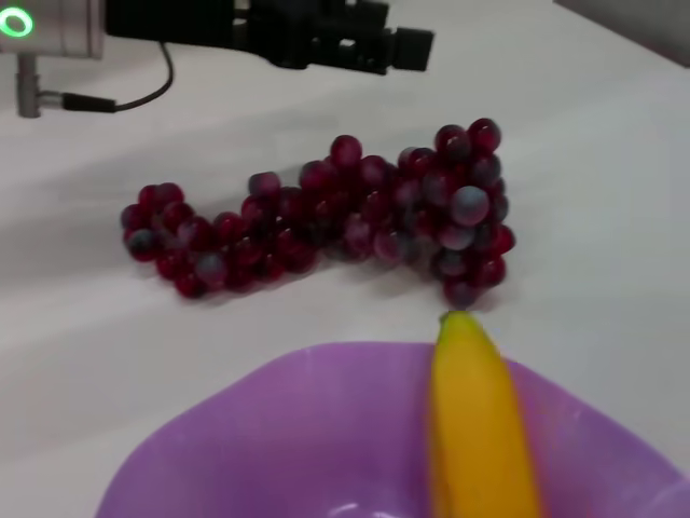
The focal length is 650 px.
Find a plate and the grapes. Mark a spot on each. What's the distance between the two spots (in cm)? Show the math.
Plate: at (271, 433), depth ≈ 26.6 cm
Grapes: at (325, 221), depth ≈ 37.2 cm
Offset in the image plane ≈ 9.4 cm
Depth offset = 37.2 - 26.6 = 10.6 cm
Distance = √(offset in the image plane² + depth offset²) = √(9.4² + 10.6²) = 14.2 cm
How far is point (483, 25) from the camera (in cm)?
63.8
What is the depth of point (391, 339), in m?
0.34
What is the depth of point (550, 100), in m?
0.53
